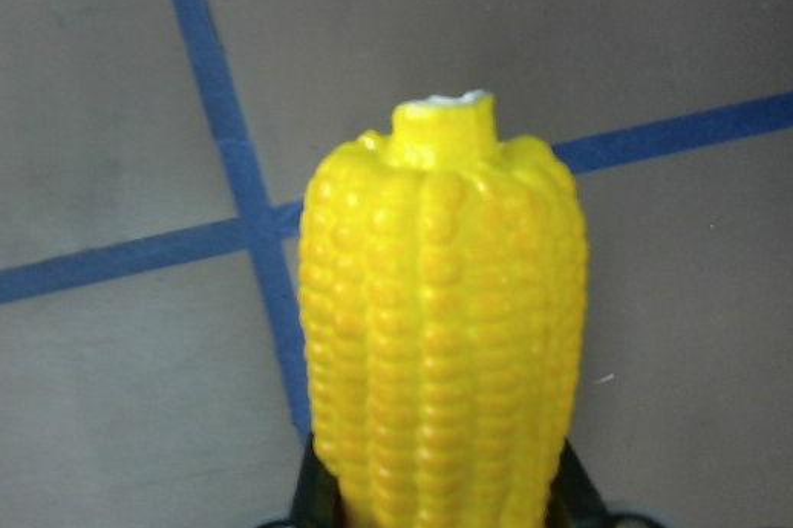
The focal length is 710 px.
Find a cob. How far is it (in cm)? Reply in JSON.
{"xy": [443, 251], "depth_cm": 11.3}
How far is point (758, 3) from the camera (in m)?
0.195
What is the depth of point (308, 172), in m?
0.204
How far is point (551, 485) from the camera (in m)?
0.131
